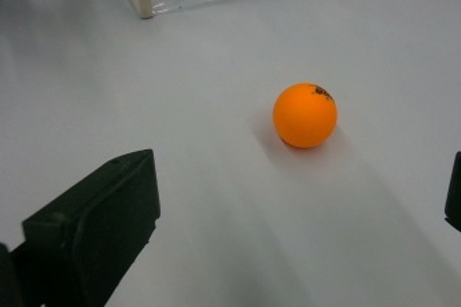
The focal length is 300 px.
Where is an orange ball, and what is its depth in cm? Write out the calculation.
Position in the image: (303, 108)
Edges: (282, 138), (327, 92)
Size in pixels = √((327 − 282)² + (138 − 92)²) = 64 px
Real size ≈ 3.9 cm
Depth = focal length × real size / size in pixels = 300 × 3.9 / 64 = 18.3 cm
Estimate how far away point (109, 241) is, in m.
0.062
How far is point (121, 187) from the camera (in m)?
0.067
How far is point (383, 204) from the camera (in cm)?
18.3
